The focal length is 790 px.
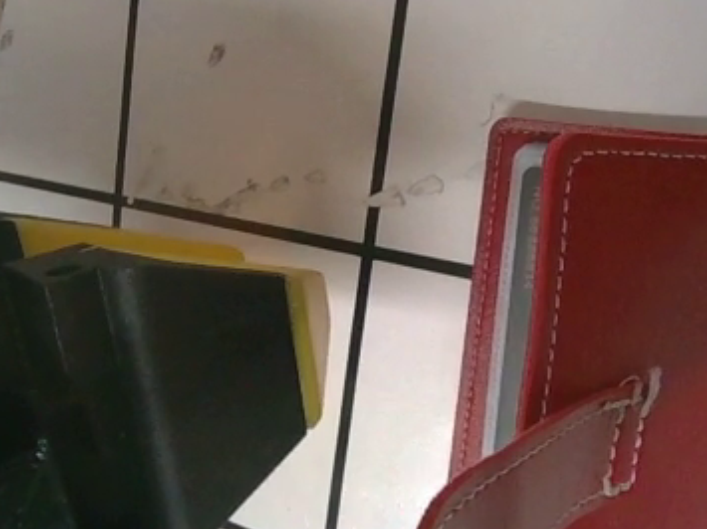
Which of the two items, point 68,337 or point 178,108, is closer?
point 68,337

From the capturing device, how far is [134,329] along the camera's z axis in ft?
0.455

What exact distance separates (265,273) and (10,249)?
65mm

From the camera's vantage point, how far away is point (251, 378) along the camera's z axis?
15.7 centimetres

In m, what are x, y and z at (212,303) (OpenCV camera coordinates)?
(-0.026, 0.007, 0.148)

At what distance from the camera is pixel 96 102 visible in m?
0.279

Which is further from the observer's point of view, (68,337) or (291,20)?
(291,20)

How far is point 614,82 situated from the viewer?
0.191m

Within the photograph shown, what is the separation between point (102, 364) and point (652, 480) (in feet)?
0.345

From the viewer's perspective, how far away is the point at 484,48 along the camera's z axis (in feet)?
0.680

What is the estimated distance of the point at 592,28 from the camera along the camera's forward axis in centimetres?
19.3

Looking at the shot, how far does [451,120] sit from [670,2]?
61 mm

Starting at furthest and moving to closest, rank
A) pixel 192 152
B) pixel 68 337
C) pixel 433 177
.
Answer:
pixel 192 152, pixel 433 177, pixel 68 337

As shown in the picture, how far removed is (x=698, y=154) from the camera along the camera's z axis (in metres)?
0.140

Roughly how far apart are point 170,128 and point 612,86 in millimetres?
143

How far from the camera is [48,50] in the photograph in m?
0.290

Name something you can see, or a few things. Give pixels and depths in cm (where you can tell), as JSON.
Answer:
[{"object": "black block", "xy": [146, 392], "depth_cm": 14.2}, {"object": "red cover", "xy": [674, 313]}]

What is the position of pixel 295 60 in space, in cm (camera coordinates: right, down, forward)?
(-1.7, -6.0, 23.7)
